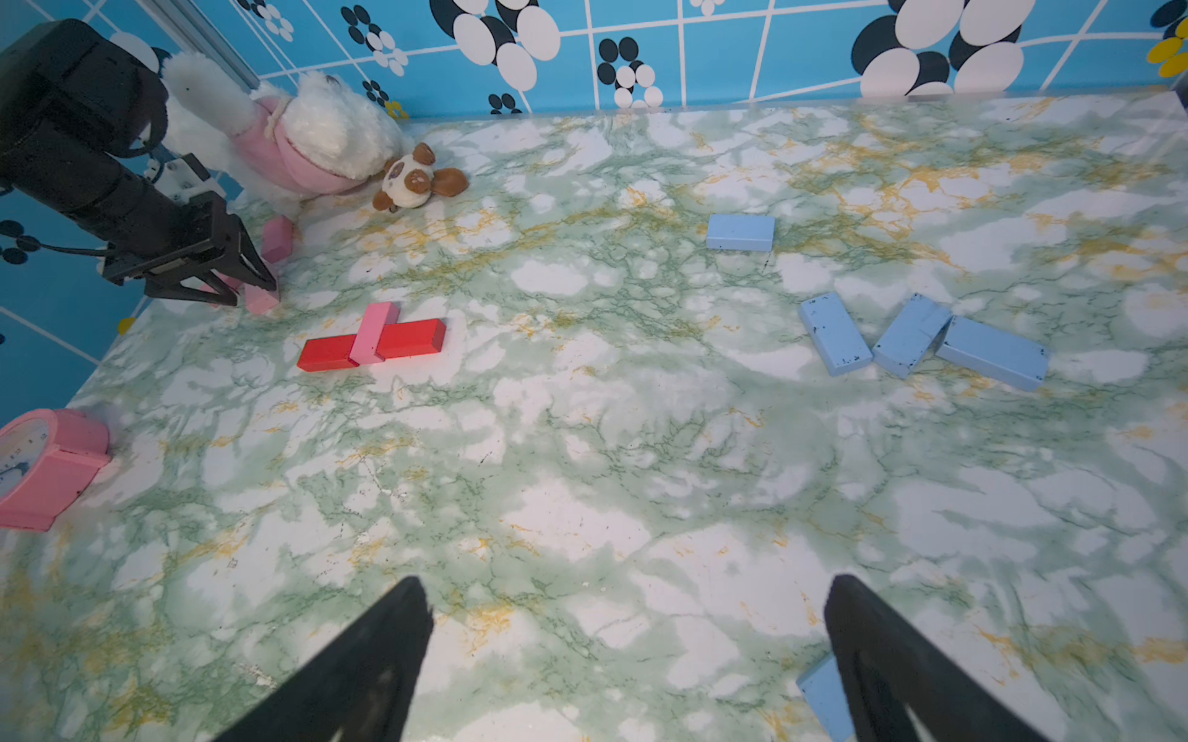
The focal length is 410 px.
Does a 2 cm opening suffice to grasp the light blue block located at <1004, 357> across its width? No.
